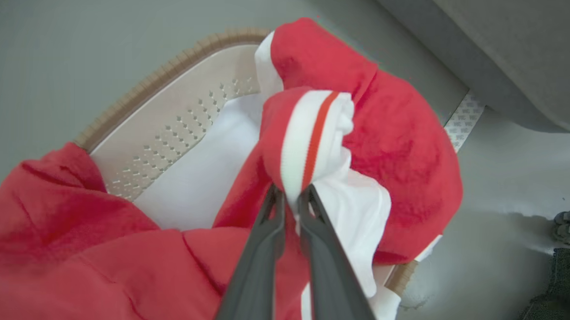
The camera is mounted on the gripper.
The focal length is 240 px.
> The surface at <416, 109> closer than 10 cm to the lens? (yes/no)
no
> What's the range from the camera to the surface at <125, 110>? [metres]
Around 0.178 m.
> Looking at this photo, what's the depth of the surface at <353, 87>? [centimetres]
The camera is 15.9 cm from the surface at <353, 87>.
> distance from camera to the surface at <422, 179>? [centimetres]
I'd say 14.8 cm.
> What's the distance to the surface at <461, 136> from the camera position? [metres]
0.379 m from the camera.
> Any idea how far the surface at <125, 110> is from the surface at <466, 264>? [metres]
My estimate is 0.477 m.
